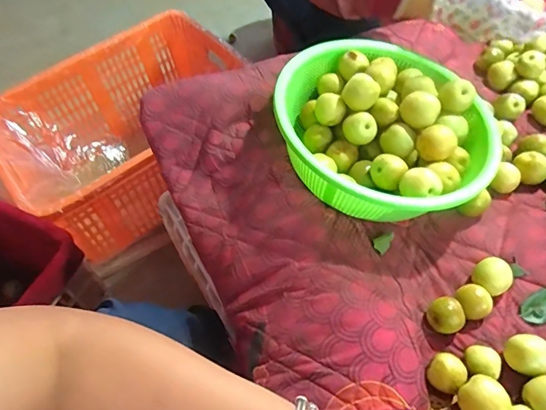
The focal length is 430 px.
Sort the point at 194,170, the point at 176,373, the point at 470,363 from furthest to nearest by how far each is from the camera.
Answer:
the point at 194,170 > the point at 470,363 > the point at 176,373

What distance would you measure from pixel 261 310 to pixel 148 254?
0.59 m

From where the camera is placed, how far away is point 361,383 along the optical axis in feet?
1.36

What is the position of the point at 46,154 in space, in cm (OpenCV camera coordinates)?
(-54.7, -12.2, 102.1)

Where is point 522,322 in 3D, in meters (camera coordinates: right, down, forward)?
(0.265, 0.124, 0.467)

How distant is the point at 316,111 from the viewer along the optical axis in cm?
55.0

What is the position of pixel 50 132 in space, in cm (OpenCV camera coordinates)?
(-53.6, -17.5, 101.7)

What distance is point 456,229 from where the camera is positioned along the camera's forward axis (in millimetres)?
537

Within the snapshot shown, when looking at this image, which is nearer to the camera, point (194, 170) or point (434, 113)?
point (434, 113)

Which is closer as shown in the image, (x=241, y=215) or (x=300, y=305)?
(x=300, y=305)

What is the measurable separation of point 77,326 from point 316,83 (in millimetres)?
421

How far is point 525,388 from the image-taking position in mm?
423

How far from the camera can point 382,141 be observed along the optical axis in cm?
52.9

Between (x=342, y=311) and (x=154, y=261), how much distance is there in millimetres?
681

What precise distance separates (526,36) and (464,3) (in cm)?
9.4

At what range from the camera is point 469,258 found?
510 mm

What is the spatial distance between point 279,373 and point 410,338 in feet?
0.46

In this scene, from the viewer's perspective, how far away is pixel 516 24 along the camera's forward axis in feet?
1.80

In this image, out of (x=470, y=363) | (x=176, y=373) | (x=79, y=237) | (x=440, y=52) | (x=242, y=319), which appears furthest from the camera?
(x=79, y=237)

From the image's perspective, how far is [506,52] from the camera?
0.69 metres

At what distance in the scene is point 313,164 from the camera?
1.539 ft

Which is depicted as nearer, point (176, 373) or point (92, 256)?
point (176, 373)

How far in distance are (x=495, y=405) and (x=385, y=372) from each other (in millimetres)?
96
